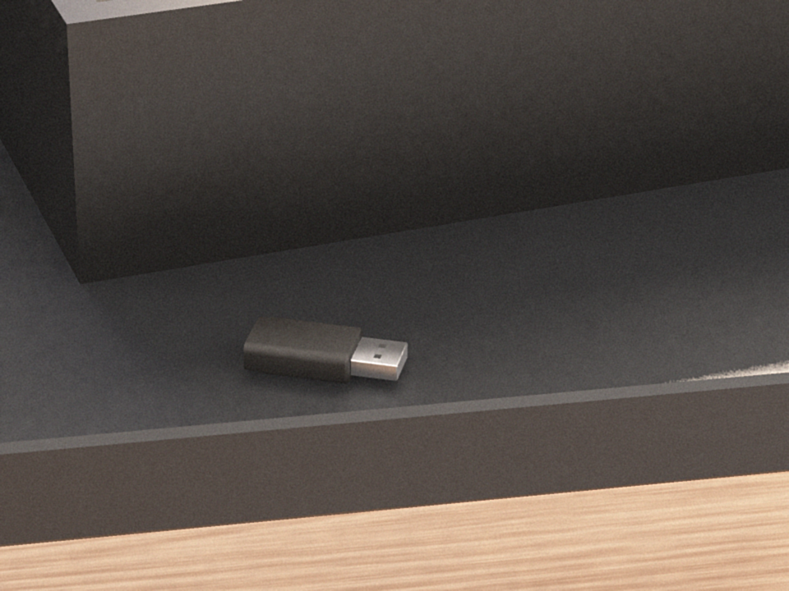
Along the camera's viewing axis, the plug at (320, 351) is 718 millimeters out.
In camera coordinates, the spot at (261, 372) has a depth of 723 millimeters.
Of the spot at (283, 582) and the spot at (500, 87), the camera is closer to the spot at (500, 87).
